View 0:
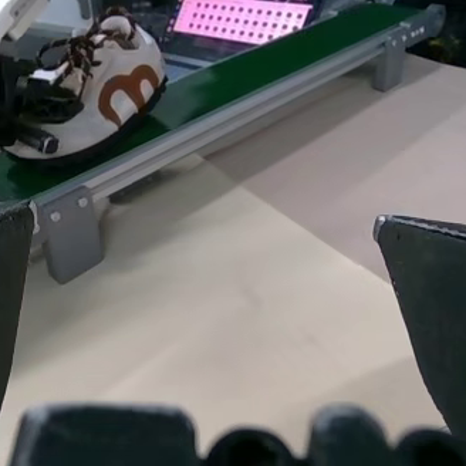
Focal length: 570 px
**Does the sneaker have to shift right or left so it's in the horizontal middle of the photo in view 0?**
Right

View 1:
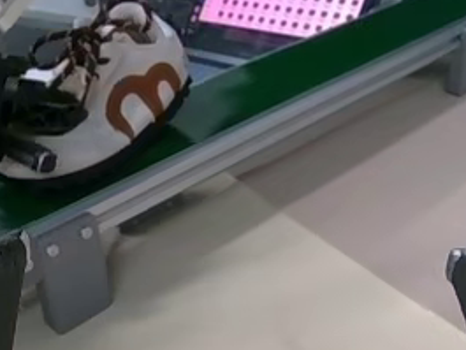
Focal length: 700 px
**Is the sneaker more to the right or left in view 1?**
Left

